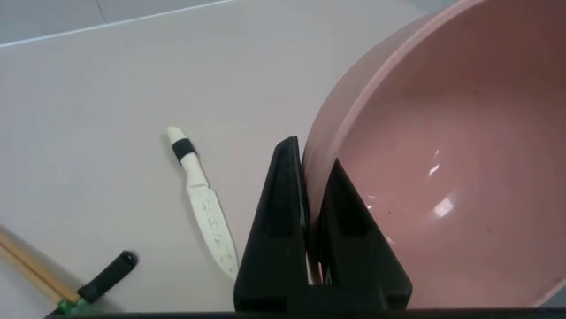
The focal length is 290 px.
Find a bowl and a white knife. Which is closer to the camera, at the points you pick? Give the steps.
Bowl: at (443, 151), depth ≈ 14.7 cm
White knife: at (202, 206), depth ≈ 29.2 cm
Compare the depths: 14.7 < 29.2
Closer to the camera: bowl
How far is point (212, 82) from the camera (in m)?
0.448
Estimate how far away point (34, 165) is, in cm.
31.9
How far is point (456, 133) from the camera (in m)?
0.144
